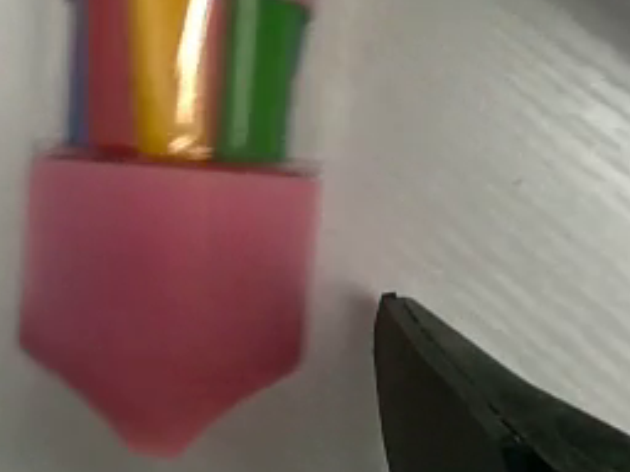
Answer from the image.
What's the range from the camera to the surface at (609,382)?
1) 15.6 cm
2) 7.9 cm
1
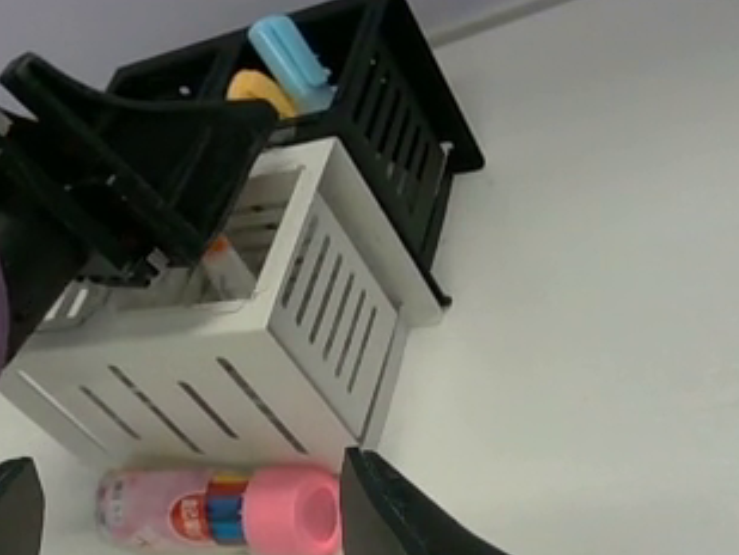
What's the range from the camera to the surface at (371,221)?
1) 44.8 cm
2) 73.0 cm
1
